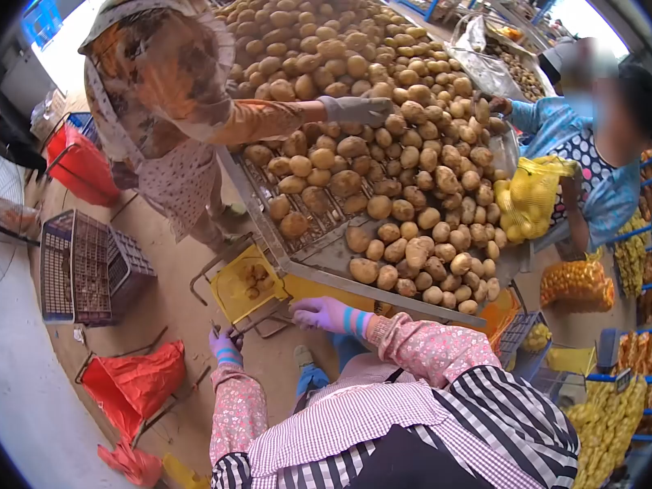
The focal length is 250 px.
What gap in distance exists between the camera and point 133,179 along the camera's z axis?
435 mm

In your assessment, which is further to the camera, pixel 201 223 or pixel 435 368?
pixel 201 223

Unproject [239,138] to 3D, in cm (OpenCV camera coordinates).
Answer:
(-16.0, -19.6, 41.6)

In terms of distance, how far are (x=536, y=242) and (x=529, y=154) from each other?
30.9cm

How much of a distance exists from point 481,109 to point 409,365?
0.655 m

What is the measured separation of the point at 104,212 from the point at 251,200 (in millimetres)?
1323

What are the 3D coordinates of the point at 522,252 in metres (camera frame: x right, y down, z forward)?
(0.641, 0.025, 0.636)

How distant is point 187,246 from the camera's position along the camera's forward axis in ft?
4.057

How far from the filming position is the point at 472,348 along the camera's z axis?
0.311 m

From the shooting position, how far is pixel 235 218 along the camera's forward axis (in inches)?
51.70

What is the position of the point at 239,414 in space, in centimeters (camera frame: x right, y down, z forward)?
(-14.9, 28.9, 33.9)

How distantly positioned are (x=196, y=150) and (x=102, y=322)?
3.220 ft

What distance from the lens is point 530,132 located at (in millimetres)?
568

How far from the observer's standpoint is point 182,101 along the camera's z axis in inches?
11.62

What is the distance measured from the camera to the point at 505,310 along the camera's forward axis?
0.717 metres

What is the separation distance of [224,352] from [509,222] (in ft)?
2.757

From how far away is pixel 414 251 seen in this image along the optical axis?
21.44 inches

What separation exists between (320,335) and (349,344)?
384 mm

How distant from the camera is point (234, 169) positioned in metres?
0.549
